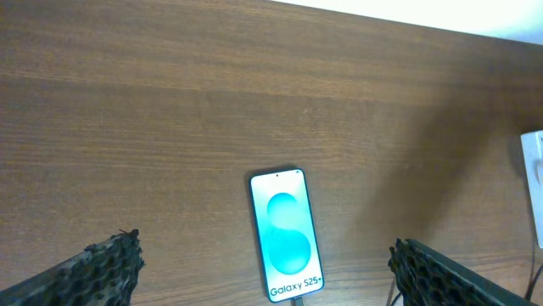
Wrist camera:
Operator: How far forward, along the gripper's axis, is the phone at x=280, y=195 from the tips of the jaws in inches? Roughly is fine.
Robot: Something like 9 in.
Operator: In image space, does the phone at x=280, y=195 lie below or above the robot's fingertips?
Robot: The phone at x=280, y=195 appears above the robot's fingertips in the image.
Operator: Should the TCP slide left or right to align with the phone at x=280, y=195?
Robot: I'd say right.
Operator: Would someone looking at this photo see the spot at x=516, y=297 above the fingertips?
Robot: No.
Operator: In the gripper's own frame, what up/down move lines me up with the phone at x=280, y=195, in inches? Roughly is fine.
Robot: Move the gripper 5 in down.
